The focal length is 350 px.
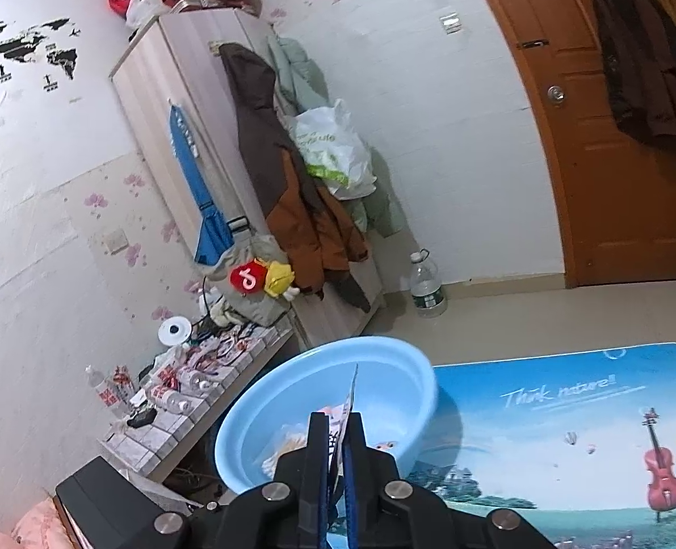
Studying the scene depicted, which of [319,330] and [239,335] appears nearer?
[239,335]

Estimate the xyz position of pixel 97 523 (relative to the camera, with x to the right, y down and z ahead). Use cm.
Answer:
(-8.8, 8.5, 7.8)

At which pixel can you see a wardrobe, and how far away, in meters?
[195,111], 1.050 meters

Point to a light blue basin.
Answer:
(387, 355)

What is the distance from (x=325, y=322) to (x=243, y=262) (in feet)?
1.554

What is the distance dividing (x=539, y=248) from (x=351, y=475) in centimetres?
167.1

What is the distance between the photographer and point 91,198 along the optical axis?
42.42 inches

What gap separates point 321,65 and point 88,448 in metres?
1.917

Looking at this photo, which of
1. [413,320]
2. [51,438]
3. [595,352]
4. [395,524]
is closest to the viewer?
[395,524]

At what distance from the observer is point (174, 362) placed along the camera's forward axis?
3.462 ft

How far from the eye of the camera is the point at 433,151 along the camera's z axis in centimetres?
148.4

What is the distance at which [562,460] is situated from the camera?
25.8 centimetres

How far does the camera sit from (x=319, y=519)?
65 millimetres

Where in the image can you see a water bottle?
(425,284)

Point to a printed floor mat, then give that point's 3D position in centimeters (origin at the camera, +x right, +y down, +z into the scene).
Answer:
(586, 441), at (26.3, 16.1, 26.3)

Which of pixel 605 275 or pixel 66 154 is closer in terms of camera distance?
pixel 66 154

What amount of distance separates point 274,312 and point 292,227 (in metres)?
0.300

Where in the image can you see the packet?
[351, 395]

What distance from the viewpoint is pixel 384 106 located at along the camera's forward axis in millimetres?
1478

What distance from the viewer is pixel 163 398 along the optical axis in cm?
87.8

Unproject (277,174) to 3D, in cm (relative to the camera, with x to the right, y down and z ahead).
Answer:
(-19.3, -32.9, 108.8)

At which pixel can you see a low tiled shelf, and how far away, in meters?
[195,395], 0.954 meters

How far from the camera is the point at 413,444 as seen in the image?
25.7 cm
